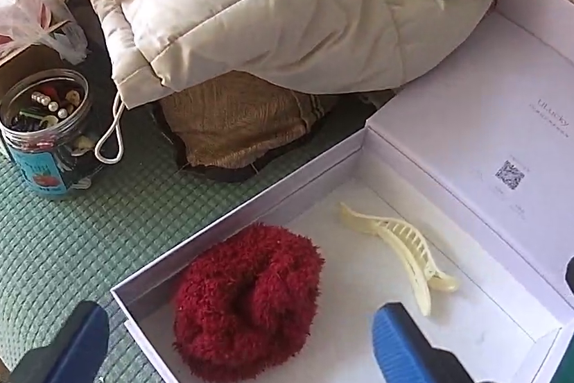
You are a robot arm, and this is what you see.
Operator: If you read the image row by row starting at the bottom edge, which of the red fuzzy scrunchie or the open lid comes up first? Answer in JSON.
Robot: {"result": "the red fuzzy scrunchie"}
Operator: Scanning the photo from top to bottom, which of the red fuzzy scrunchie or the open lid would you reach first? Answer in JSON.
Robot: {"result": "the open lid"}
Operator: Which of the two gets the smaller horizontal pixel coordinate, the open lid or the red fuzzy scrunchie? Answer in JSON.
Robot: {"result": "the red fuzzy scrunchie"}
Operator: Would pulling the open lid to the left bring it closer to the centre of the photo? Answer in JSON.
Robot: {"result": "yes"}
